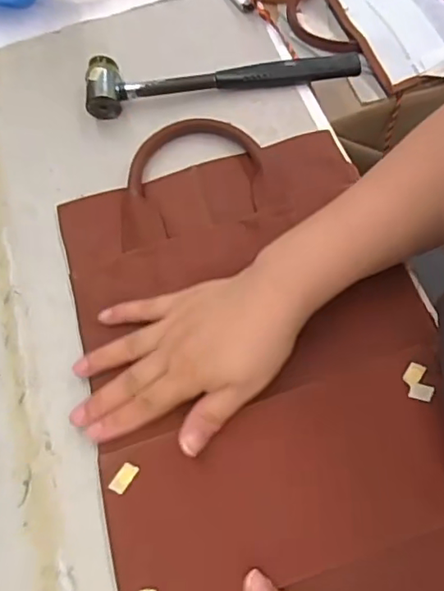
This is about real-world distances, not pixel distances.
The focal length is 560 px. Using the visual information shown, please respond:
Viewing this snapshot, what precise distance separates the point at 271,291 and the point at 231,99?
0.697ft

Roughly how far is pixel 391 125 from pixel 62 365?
14.33 inches

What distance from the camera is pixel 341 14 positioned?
0.539m

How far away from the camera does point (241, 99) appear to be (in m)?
0.500

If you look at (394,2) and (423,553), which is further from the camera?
(394,2)

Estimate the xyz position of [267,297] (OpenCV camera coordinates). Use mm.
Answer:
(32, 0, 377)

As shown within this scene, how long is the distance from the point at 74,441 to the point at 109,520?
0.058 m

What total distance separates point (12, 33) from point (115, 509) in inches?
19.14

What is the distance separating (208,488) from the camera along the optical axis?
14.71 inches

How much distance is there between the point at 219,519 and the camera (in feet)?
1.200

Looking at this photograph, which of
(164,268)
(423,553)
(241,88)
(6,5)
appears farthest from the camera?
(6,5)

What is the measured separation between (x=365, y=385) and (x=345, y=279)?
0.074 meters

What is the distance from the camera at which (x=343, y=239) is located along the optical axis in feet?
1.207

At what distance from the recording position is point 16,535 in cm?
38.8

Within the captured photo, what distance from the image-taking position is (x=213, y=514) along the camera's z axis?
0.367 m

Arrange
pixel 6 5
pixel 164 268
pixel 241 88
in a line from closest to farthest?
pixel 164 268 < pixel 241 88 < pixel 6 5

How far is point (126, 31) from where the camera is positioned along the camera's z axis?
0.552 metres

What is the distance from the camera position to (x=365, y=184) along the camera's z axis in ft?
1.223

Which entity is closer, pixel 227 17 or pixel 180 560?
pixel 180 560

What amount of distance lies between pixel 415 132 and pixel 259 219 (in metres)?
0.134

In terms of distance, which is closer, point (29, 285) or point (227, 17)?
point (29, 285)

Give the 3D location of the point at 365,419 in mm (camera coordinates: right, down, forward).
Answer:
(97, 82, 369)

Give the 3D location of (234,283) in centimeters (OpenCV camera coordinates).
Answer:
(1.0, -0.9, 39.2)
